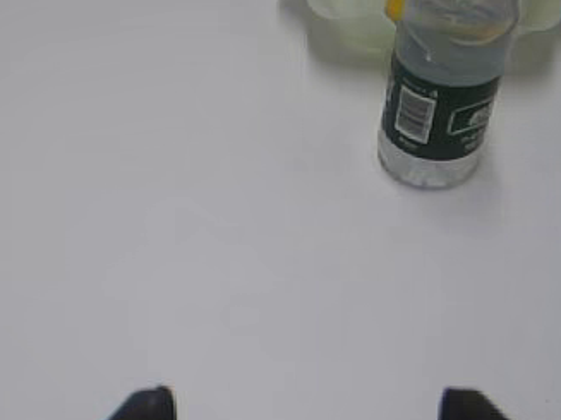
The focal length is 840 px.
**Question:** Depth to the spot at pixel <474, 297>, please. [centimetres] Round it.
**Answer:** Close to 43 centimetres.

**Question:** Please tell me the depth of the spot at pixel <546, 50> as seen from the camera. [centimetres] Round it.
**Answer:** Approximately 57 centimetres.

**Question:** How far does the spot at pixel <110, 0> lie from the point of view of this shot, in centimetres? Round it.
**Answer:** Looks like 59 centimetres.

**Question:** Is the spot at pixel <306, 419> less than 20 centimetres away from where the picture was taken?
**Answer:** No

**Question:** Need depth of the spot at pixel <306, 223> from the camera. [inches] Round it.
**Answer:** It's roughly 18 inches from the lens.

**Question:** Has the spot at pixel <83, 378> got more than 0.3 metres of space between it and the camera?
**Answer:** Yes

